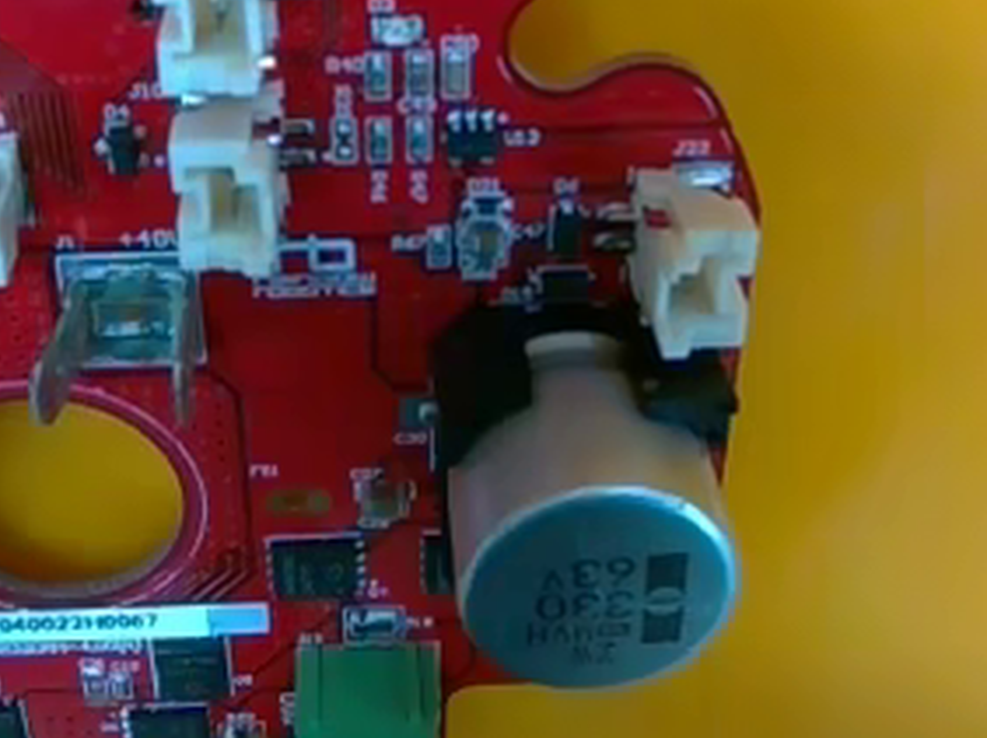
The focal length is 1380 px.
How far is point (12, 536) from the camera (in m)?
0.100
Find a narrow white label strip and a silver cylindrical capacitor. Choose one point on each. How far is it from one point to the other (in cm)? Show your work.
Narrow white label strip: pixel (43, 627), depth ≈ 10.0 cm
Silver cylindrical capacitor: pixel (575, 533), depth ≈ 7.7 cm
Offset in the image plane ≈ 3.8 cm
Depth offset = 10.0 − 7.7 = 2.3 cm
Total distance = √(offset in the image plane² + depth offset²) = √(3.8² + 2.3²) = 4.4 cm
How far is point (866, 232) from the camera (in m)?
0.092
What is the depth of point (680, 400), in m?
0.080
